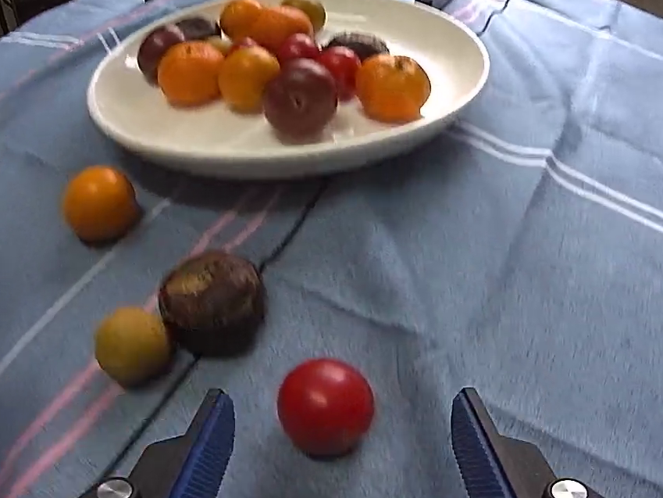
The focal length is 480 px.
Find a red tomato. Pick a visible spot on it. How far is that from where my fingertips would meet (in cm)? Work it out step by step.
Where the fingertips would meet: pixel (349, 409), depth ≈ 12.9 cm
Red tomato: pixel (326, 406), depth ≈ 13.5 cm
Ahead = object depth - fingertip depth = 13.5 - 12.9 = 0.6 cm
Right of the fingertips ≈ -0.6 cm
Down from the fingertips ≈ 0.1 cm
Distance = √(ahead² + right² + down²) = √(0.6² + (-0.6)² + 0.1²) = 0.9 cm
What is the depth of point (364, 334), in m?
0.175
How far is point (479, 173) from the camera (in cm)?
24.2
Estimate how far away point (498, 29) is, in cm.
39.3
